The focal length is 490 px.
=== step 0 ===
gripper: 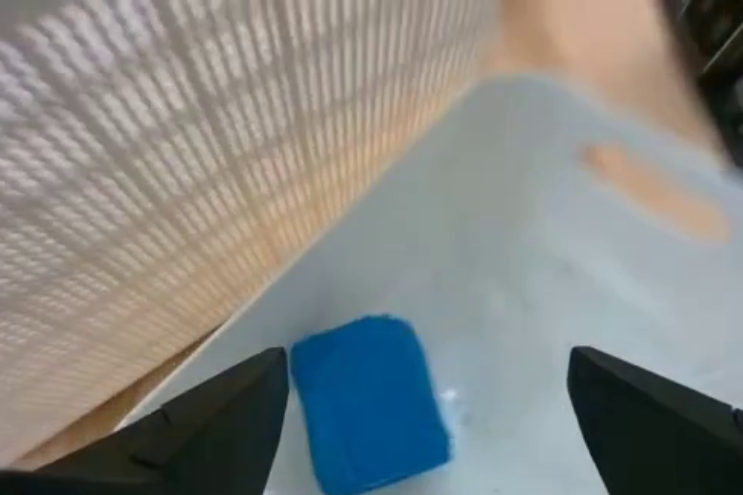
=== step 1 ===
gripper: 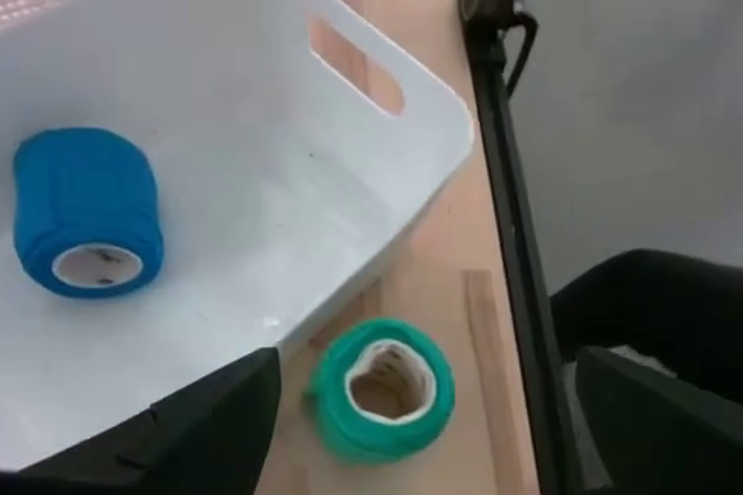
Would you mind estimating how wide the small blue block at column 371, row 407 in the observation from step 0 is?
45 mm.
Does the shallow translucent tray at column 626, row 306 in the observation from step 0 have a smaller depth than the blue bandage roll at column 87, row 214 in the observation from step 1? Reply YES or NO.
NO.
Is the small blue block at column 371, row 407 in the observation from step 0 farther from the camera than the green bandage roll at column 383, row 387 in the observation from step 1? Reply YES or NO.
NO.
